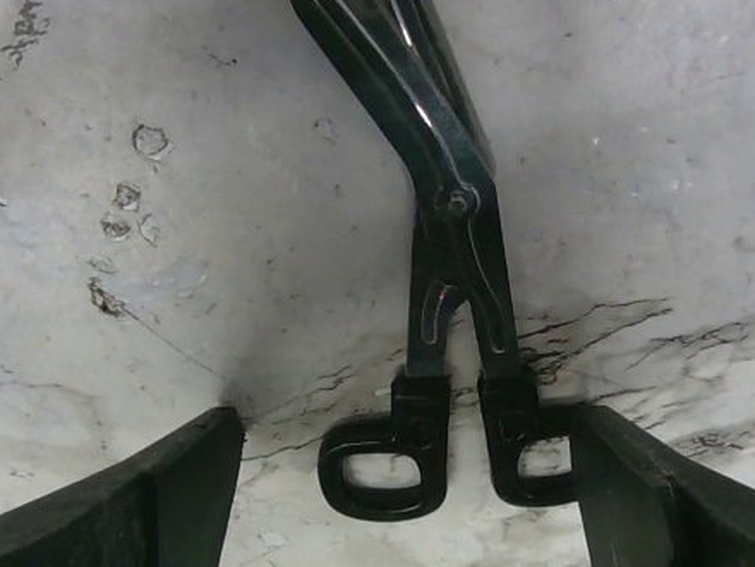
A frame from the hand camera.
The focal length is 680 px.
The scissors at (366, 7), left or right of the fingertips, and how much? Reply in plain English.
Centering the tool tip on the scissors at (366, 7) calls for a sideways translation of 0.3 centimeters left.
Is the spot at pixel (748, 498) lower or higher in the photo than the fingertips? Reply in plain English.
In the photo, the spot at pixel (748, 498) appears lower than the fingertips.
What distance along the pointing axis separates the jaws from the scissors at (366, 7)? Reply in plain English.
Measured along the approach axis, the fingertips are short of the scissors at (366, 7) by 1.6 centimeters.
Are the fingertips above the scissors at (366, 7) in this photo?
No.
